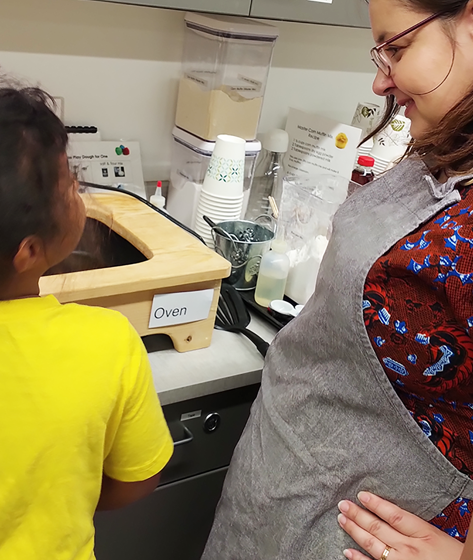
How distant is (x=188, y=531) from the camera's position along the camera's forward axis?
120 cm

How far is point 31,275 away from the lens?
650 millimetres

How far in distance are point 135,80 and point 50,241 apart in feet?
3.30

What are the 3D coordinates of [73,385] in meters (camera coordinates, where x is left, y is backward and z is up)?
(0.16, -0.63, -0.10)

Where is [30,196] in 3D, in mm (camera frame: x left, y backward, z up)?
(186, -599, 75)

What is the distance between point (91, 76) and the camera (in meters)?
1.48

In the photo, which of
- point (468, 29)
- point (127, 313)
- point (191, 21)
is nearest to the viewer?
point (468, 29)

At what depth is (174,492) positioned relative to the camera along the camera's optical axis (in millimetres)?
1140

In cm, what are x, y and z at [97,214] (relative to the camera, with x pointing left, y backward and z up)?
(25, -117, 12)

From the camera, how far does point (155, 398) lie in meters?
0.74

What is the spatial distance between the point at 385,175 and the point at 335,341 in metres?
0.24

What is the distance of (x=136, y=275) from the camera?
0.98 meters

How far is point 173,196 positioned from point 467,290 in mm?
1069

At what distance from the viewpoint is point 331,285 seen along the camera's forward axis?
30.5 inches

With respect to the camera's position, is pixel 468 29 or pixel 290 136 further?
pixel 290 136

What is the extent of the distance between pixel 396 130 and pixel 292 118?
0.91ft

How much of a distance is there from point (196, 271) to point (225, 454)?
1.19 ft

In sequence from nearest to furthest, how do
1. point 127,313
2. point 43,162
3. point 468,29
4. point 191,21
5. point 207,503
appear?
point 43,162 < point 468,29 < point 127,313 < point 207,503 < point 191,21

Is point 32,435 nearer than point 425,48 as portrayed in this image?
Yes

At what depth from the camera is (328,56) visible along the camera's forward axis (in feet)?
6.01

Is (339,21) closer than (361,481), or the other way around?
(361,481)

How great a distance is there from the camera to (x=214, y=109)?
1497 millimetres

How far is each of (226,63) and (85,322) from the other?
1.01 metres
